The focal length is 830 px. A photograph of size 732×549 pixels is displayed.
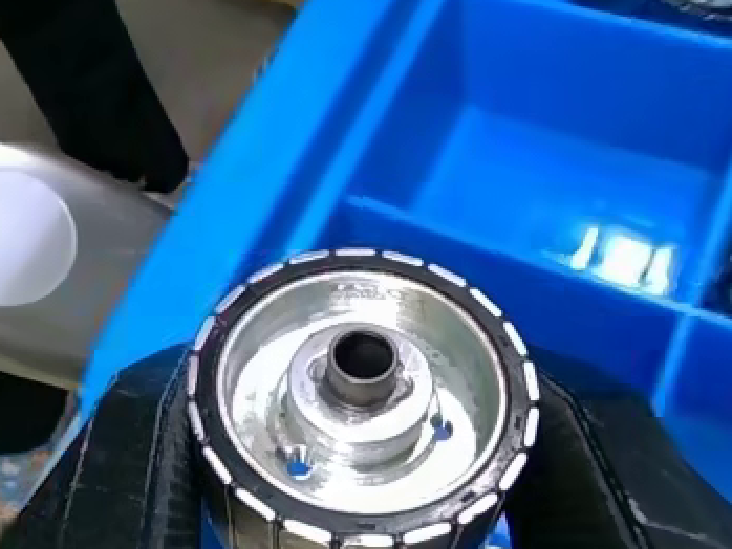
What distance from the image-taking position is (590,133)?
0.173 m

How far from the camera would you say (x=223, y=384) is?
0.084 metres

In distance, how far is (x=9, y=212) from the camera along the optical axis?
0.301 meters

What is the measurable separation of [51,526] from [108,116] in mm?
890

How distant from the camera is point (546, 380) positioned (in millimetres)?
88

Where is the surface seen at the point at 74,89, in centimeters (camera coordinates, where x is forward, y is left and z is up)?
(87.1, 31.9, 20.4)

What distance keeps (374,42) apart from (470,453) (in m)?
0.077

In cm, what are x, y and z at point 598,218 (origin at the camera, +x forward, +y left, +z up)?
(16.9, -4.5, 1.1)

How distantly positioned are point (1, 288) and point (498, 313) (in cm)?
25.5

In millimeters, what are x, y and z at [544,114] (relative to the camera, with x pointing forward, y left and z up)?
(174, -35, 33)

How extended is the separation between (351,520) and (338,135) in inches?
2.84

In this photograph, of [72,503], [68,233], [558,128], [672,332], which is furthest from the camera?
[68,233]

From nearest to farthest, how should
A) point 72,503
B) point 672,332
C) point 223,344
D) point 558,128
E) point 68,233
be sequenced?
point 72,503 < point 223,344 < point 672,332 < point 558,128 < point 68,233

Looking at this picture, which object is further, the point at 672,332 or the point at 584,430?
the point at 672,332

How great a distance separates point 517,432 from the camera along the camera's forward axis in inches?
3.21

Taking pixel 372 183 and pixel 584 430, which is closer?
pixel 584 430

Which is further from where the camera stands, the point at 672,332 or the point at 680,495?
the point at 672,332

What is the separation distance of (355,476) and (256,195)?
53 millimetres

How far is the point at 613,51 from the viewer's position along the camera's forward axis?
156mm

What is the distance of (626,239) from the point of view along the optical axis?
6.55 inches

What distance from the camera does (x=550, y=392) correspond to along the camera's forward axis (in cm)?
8.6

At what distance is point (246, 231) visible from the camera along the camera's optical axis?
0.118 meters
